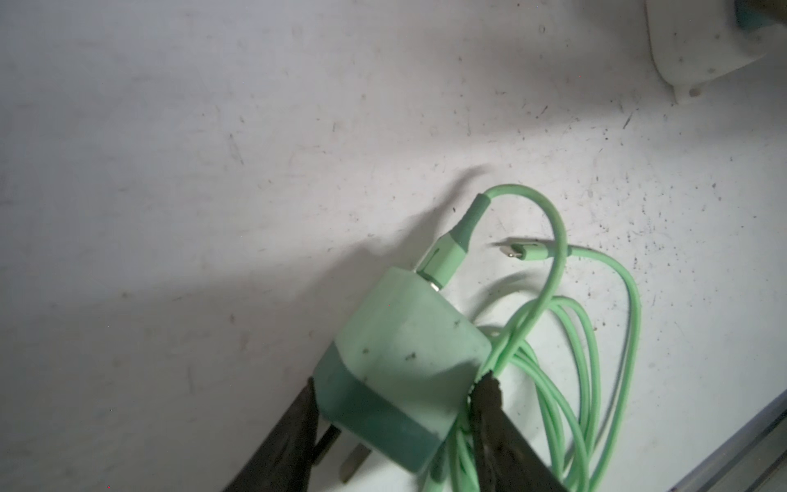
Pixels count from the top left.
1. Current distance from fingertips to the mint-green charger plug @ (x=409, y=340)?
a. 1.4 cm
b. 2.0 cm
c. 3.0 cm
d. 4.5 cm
c.
